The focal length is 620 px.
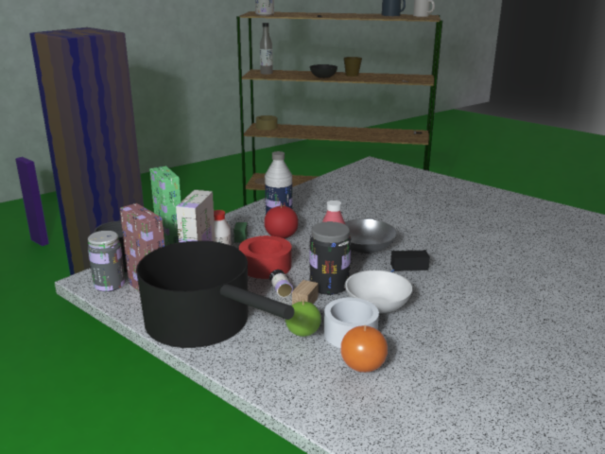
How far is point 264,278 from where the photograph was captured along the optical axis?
1319mm

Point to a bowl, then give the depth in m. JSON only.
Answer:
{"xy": [370, 235], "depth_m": 1.498}

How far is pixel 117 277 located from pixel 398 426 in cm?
64.9

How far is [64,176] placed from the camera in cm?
244.7

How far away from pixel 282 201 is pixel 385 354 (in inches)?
23.81

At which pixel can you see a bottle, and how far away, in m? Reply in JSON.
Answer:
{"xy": [278, 183], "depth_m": 1.500}

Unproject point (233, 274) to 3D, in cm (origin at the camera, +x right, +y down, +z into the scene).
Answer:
(-13.4, 9.4, 121.9)

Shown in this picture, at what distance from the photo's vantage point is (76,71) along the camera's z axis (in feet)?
7.198

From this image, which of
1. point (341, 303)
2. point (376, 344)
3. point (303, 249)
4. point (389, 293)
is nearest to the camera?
point (376, 344)

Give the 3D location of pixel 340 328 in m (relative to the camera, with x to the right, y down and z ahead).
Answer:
(0.066, 0.176, 1.077)

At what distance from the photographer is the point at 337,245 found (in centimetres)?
121.1

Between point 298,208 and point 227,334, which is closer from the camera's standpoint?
point 227,334

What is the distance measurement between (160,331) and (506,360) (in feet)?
1.968

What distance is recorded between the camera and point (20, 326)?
246.9 centimetres

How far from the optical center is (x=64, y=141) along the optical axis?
92.89 inches

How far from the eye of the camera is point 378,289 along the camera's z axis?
125.9cm

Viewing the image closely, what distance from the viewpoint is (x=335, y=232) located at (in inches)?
48.14

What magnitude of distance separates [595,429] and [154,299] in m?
0.720

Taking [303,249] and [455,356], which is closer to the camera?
[455,356]

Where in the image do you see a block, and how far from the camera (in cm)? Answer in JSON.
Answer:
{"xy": [305, 292], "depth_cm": 119.6}
